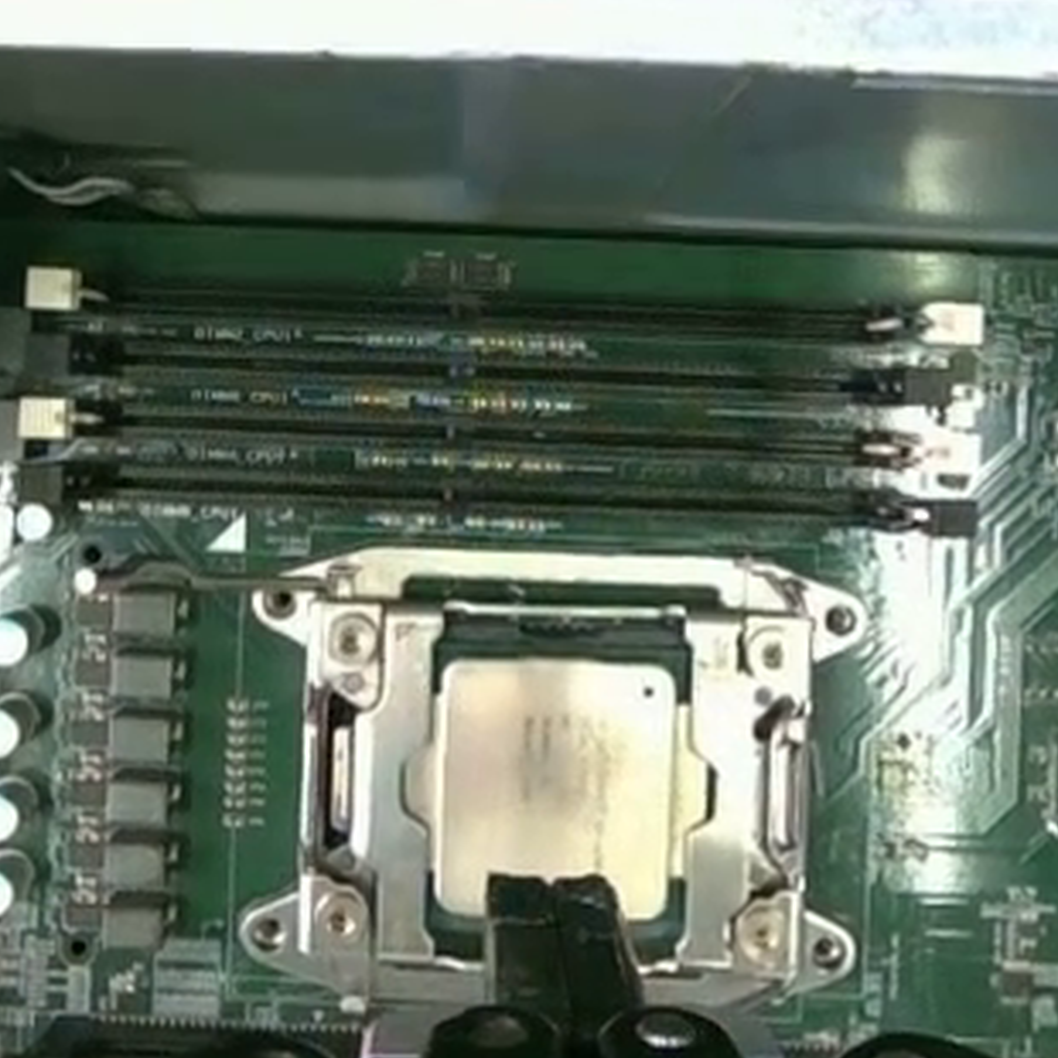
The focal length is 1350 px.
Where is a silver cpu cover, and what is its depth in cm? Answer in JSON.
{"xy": [527, 715], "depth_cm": 21.9}
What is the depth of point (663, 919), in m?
0.220
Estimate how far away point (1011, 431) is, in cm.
22.9
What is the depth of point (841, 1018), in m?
0.226
